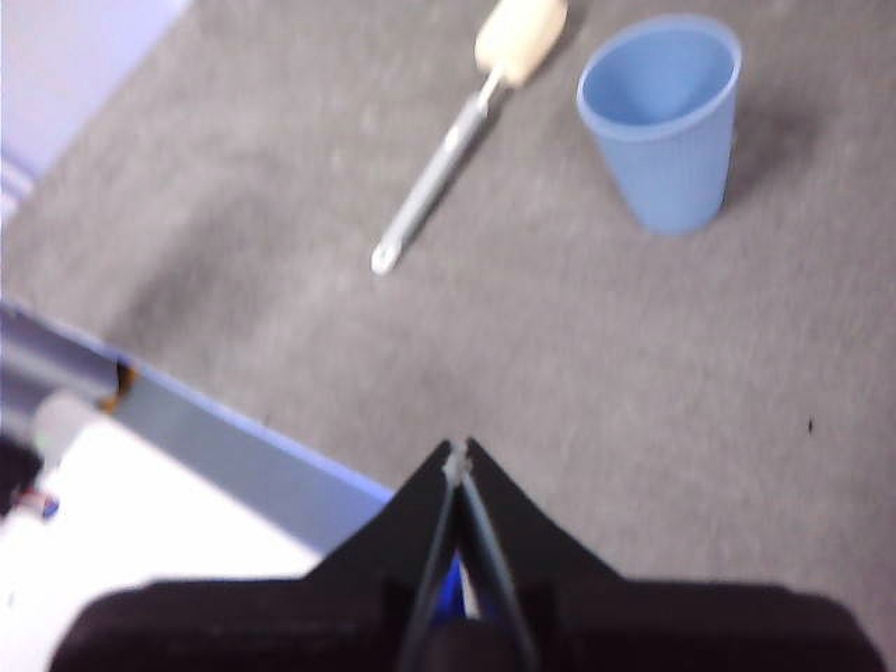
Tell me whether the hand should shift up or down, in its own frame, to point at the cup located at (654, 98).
up
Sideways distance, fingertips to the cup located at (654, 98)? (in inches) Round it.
right by 5 in
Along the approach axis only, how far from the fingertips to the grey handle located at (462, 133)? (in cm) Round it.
approximately 41 cm
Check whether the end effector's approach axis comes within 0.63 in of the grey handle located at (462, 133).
no
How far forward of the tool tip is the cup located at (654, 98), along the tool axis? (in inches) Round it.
approximately 12 in
